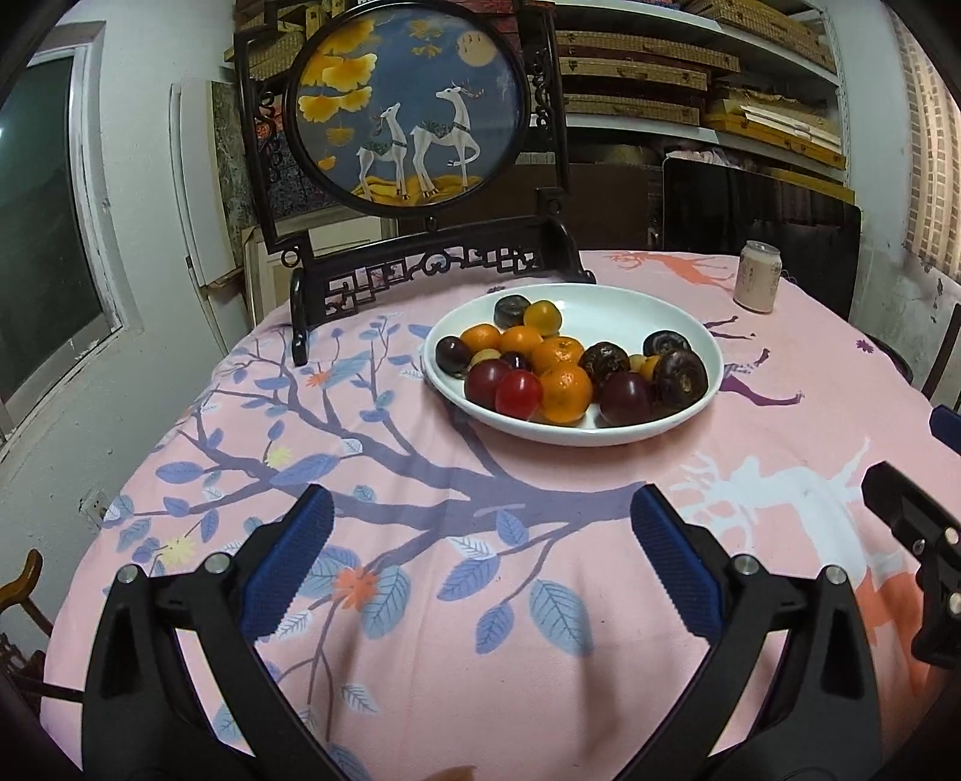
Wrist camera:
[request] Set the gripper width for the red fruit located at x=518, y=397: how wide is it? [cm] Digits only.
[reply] 2.9
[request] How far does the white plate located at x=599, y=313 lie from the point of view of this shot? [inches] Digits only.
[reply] 15.1
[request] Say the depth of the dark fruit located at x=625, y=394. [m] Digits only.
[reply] 0.223
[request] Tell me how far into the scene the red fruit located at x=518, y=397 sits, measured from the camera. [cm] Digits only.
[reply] 22.3
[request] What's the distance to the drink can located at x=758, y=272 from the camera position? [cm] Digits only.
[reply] 36.8
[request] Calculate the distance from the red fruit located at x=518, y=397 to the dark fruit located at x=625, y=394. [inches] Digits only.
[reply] 2.7
